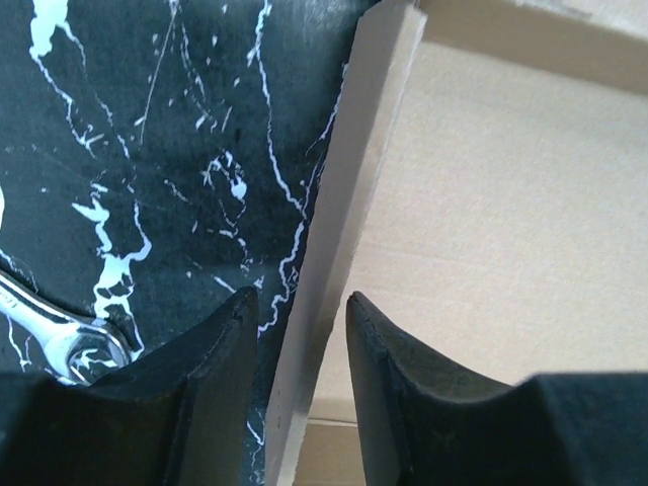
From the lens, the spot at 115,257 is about 17.5 centimetres away.
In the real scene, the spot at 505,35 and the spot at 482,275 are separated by 10.2 centimetres, point to point.
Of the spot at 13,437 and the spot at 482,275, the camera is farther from the spot at 482,275.
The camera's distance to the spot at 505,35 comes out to 12.8 centimetres.
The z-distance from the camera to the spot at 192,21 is 14.3 centimetres.
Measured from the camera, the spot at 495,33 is 12.9 centimetres away.
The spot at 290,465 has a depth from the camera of 15.9 centimetres.
